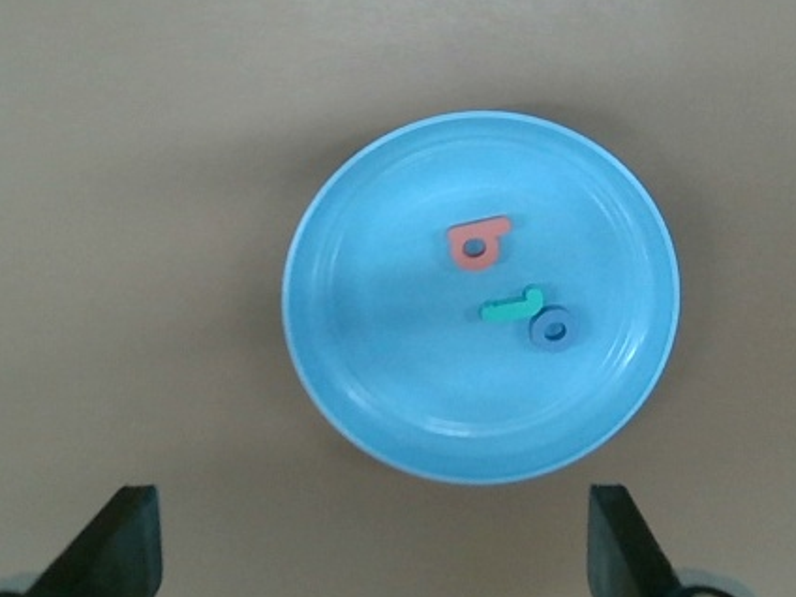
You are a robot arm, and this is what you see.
Question: Would the tool's pointing direction hit within 1.3 cm of the blue plate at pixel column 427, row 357?
Answer: no

Question: how far ahead of the gripper tips is the blue plate along its axis
Round it.
Answer: 22 cm

